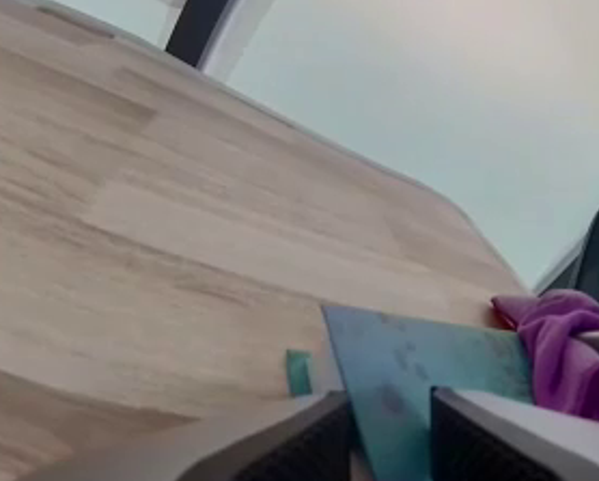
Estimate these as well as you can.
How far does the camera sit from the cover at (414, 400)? about 10.6 centimetres
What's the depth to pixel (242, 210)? about 21.4 centimetres
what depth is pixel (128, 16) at about 61.6 centimetres
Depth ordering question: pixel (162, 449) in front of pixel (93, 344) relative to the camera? yes
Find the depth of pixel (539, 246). about 108.1 centimetres
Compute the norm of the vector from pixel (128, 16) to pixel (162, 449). about 83.6 centimetres
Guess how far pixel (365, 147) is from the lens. about 85.1 centimetres
